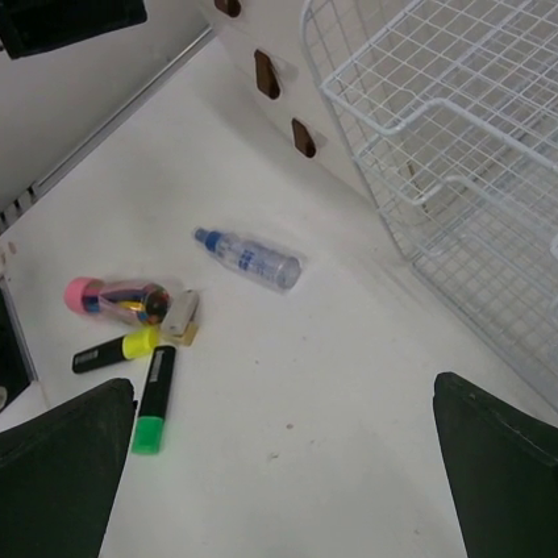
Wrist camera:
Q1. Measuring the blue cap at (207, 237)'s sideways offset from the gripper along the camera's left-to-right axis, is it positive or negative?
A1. negative

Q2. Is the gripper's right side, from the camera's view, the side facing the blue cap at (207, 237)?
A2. no

